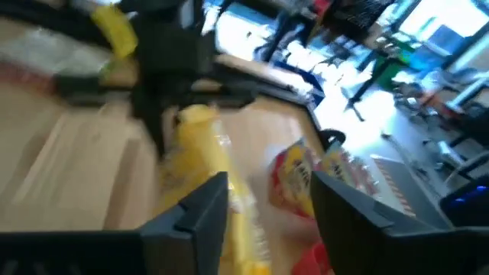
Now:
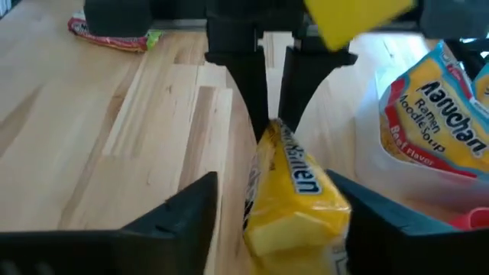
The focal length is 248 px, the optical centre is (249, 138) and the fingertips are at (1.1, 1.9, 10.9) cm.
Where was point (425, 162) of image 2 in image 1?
[293, 211]
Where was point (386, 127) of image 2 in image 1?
[271, 186]
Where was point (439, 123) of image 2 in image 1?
[301, 186]
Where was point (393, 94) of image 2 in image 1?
[277, 164]
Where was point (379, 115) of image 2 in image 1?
[267, 177]
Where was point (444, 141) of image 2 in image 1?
[302, 198]
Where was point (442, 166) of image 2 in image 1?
[301, 214]
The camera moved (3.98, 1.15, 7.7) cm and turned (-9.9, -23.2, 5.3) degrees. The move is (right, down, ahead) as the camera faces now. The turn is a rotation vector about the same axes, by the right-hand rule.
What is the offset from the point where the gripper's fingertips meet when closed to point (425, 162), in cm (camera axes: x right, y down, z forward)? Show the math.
In image 1: (293, 211)
Lens distortion: small, but the shift is too small to rely on once the turn is undone
Depth by eye ≈ 22.0 cm
Right of the camera ≈ 15.8 cm
Down from the camera ≈ 2.1 cm
Offset = (right, down, depth) − fingertips = (15.8, 2.1, 22.0) − (1.1, 1.9, 10.9) = (14.7, 0.2, 11.1) cm
Is that point where the fingertips would close? no
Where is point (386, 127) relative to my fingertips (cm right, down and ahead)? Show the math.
In image 1: (271, 186)
Lens distortion: small
With the camera's turn undone = (271, 186) rotated by (9.9, 23.2, -5.3) degrees = (384, 138)
Parallax in y = 138 − 127 = 11 px
Pixels from centre = 138 − 138 = 0 px
Depth = (focal length × move down − pixels from centre × move ahead) / parallax = (248 × 1.15 − 0 × 7.7) / 11 = (285.2 − 0) / 11 = 285.2 / 11 = 25.9 cm
Right of the camera = (x − centre x) × depth / focal length = (386 − 249) × 25.9 / 248 = 14.3 cm
Down from the camera = (y − centre y) × depth / focal length = (127 − 138) × 25.9 / 248 = -1.1 cm
Offset = (right, down, depth) − fingertips = (14.3, -1.1, 25.9) − (1.1, 1.9, 10.9) = (13.2, -3.0, 15.0) cm
Is that point where the fingertips would close? no
